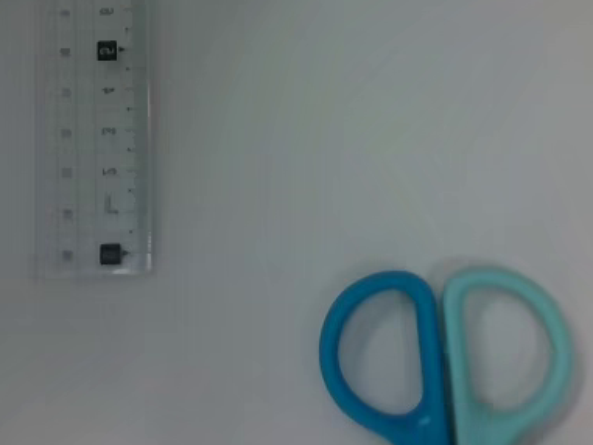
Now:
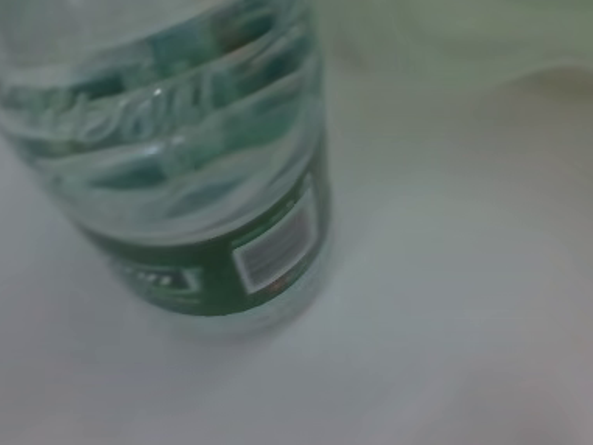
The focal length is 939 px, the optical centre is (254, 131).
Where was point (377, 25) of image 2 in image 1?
out of view
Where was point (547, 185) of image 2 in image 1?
out of view
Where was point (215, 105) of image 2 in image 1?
out of view
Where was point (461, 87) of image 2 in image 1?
out of view
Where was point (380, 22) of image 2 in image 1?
out of view
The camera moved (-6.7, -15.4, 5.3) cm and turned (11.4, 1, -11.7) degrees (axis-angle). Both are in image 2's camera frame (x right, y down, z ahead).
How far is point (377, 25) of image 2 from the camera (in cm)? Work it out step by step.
In image 1: out of view, so can't triangulate
Depth ≈ 28.1 cm
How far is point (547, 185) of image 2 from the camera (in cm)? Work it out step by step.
In image 1: out of view, so can't triangulate
Depth ≈ 25.4 cm
